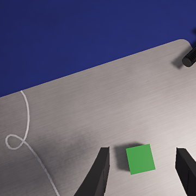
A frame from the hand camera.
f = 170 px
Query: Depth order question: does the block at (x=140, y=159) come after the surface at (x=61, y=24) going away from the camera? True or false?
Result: false
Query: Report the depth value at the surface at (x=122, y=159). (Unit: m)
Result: about 0.26 m
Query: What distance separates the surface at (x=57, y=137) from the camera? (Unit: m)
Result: about 0.28 m
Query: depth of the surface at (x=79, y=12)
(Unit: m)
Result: about 0.36 m
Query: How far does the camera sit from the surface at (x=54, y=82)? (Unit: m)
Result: about 0.31 m
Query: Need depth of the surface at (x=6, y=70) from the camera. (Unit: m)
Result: about 0.34 m
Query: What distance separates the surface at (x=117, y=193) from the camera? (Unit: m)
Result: about 0.24 m
